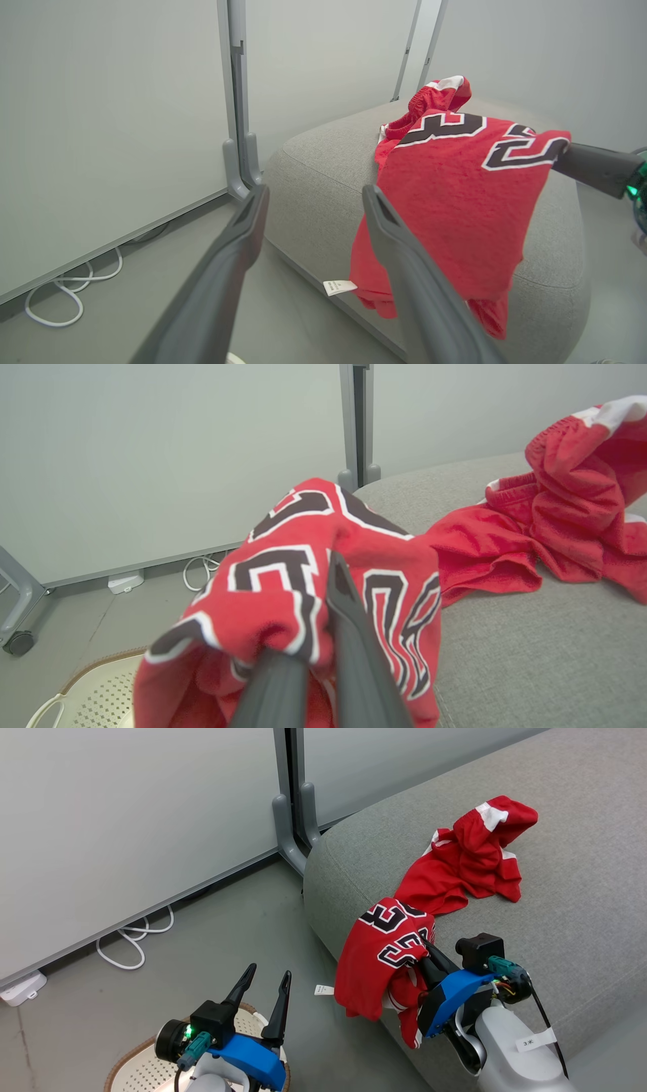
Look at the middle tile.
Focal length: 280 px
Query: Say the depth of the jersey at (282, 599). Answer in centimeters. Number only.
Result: 6.7
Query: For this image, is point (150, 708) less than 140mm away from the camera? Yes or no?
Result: Yes
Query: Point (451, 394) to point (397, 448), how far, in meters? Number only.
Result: 0.176
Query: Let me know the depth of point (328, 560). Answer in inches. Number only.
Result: 3.2
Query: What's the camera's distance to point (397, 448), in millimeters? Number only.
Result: 728
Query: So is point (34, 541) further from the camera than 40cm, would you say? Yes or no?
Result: Yes
